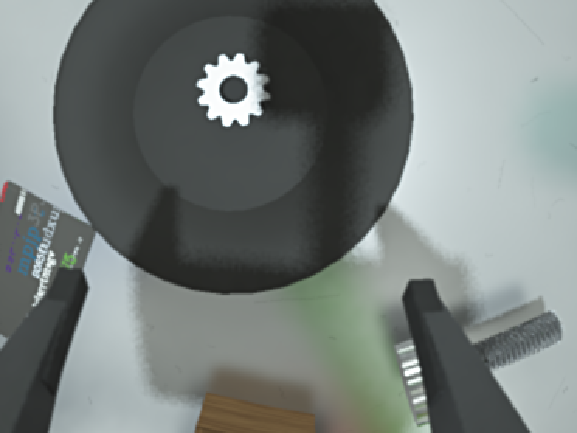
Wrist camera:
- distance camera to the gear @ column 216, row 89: 15.5 centimetres
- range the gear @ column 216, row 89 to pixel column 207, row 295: 8.9 centimetres
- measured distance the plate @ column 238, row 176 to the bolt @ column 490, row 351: 13.1 centimetres
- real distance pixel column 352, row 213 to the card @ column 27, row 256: 15.3 centimetres
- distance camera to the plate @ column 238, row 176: 17.4 centimetres
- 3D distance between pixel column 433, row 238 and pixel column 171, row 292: 11.7 centimetres
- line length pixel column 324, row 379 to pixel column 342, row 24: 15.5 centimetres
